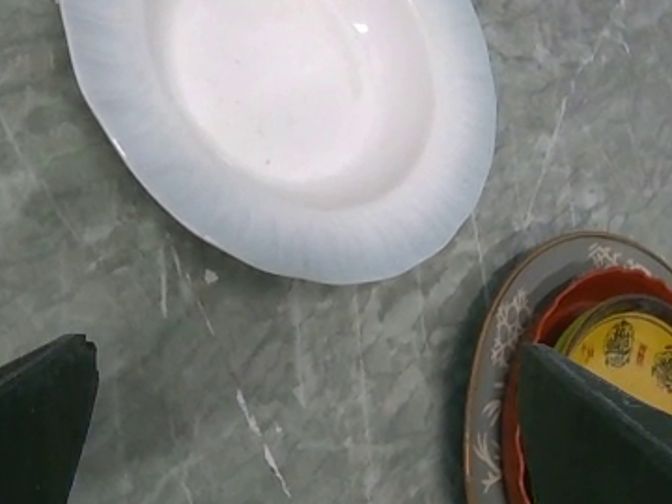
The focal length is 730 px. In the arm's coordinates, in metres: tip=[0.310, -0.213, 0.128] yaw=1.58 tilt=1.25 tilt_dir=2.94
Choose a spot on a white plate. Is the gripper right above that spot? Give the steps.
White plate: pixel (280, 58)
Spot straight below the gripper: (127, 408)
Error right in the picture ≈ 0.043 m
Error up in the picture ≈ 0.141 m
Picture right, in the arm's axes = (cos(yaw), sin(yaw)) = (cos(1.58), sin(1.58)) = (-0.009, 1.000)
Picture up, in the arm's axes = (-sin(yaw), cos(yaw)) = (-1.000, -0.009)
Move = error right · picture right + error up · picture up = 0.043 · (-0.009, 1.000) + 0.141 · (-1.000, -0.009) = (-0.141, 0.042) m
Goal = tip + move = (0.310, -0.213) + (-0.141, 0.042) = (0.169, -0.171) m
Length of the move = √((-0.141)² + 0.042²) = 0.147 m
Lined up (within 0.02 m)? 0.147 ≥ 0.02, so no
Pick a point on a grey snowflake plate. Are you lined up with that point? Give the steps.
Grey snowflake plate: pixel (566, 256)
Spot straight below the gripper: (127, 408)
Error right in the picture ≈ 0.198 m
Error up in the picture ≈ 0.085 m
Picture right, in the arm's axes = (cos(yaw), sin(yaw)) = (cos(1.58), sin(1.58)) = (-0.009, 1.000)
Picture up, in the arm's axes = (-sin(yaw), cos(yaw)) = (-1.000, -0.009)
Move = error right · picture right + error up · picture up = 0.198 · (-0.009, 1.000) + 0.085 · (-1.000, -0.009) = (-0.087, 0.197) m
Goal = tip + move = (0.310, -0.213) + (-0.087, 0.197) = (0.223, -0.016) m
Length of the move = √((-0.087)² + 0.197²) = 0.215 m
Lined up (within 0.02 m)? 0.215 ≥ 0.02, so no
